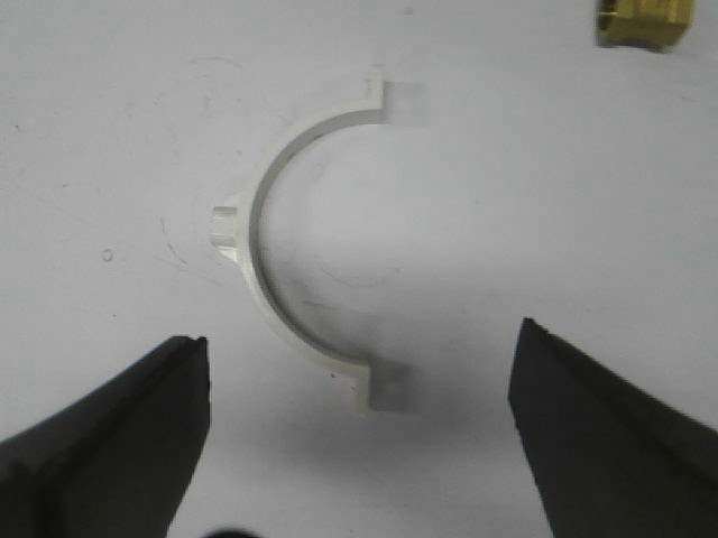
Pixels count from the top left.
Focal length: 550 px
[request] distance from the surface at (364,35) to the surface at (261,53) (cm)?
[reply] 5.0 centimetres.
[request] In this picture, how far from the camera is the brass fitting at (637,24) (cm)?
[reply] 25.0 centimetres.
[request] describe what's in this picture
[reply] A white C-shaped part with a small tab on its outer side lies on a scuffed pale surface, with a brass-coloured piece at the top right and dark gripper fingers in the lower corners.
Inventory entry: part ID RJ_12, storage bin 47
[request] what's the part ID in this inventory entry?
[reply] RJ_12
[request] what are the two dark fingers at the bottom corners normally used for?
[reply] gripping and picking up objects
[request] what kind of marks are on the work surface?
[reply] thin scratches and small scuffs
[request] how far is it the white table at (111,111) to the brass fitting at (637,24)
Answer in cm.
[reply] 24.5 centimetres.
